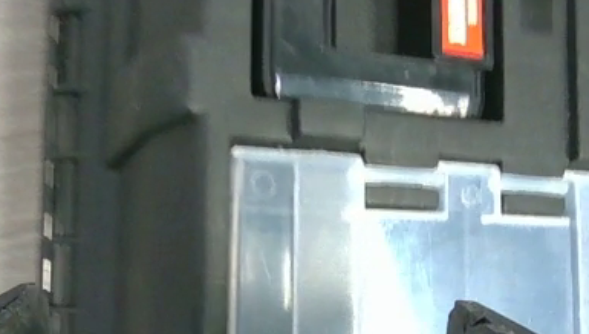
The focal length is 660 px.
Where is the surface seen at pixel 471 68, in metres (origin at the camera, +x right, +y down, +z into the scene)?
(0.052, -0.028, 0.200)

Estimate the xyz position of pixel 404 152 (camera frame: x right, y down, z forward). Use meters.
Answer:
(0.030, -0.004, 0.186)

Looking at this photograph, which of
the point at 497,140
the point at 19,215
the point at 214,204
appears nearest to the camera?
the point at 214,204

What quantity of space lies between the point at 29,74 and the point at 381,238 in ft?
0.792

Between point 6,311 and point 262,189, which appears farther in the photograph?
point 262,189

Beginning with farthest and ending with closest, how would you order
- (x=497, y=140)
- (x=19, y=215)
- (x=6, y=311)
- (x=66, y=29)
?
(x=19, y=215) → (x=66, y=29) → (x=497, y=140) → (x=6, y=311)

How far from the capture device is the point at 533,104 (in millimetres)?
206

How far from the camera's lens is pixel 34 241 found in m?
0.333

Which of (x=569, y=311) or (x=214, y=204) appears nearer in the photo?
(x=214, y=204)

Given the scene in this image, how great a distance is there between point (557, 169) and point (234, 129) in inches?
4.05

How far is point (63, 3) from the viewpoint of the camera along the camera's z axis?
0.813ft

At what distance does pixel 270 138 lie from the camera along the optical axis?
171mm

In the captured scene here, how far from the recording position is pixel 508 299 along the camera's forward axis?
0.194 m

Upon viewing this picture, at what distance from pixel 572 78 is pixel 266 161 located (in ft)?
0.347

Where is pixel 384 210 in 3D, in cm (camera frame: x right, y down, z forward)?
(2.4, 1.2, 18.0)

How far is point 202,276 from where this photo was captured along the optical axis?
16.0 centimetres

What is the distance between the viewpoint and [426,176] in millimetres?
187

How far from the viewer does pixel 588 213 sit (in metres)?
0.208

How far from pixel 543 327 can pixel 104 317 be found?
0.447 feet

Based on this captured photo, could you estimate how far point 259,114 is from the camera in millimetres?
171

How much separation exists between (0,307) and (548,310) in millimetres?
154

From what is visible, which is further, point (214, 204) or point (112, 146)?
point (112, 146)

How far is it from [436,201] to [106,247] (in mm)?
105
